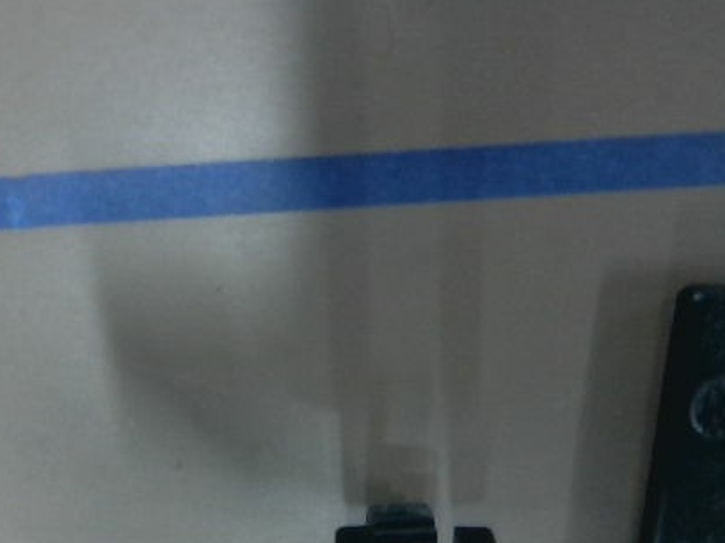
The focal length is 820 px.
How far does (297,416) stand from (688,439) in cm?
7.5

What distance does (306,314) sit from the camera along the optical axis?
0.158 m

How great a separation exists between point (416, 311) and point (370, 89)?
0.042m

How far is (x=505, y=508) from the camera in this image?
170 mm

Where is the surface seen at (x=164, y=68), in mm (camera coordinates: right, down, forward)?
(-35, -35, 144)

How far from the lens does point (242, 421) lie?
0.537ft

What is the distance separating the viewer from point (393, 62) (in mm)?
145

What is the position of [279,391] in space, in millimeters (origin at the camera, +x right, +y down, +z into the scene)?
(-16, 24, 162)

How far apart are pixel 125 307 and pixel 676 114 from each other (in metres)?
0.107

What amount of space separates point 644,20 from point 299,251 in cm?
7.3

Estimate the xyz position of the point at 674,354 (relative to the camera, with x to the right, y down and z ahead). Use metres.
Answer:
(0.058, 0.015, 0.154)

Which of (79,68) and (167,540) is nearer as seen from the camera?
(79,68)

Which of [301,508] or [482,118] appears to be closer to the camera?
[482,118]

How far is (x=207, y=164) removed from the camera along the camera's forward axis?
149 millimetres

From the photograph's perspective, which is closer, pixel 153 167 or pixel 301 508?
pixel 153 167

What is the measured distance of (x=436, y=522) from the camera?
17.1cm

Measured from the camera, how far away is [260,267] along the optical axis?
0.154 m

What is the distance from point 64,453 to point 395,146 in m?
0.090

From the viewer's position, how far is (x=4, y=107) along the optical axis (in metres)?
0.145

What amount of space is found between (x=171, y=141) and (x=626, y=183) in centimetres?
8.3

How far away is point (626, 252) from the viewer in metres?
0.155
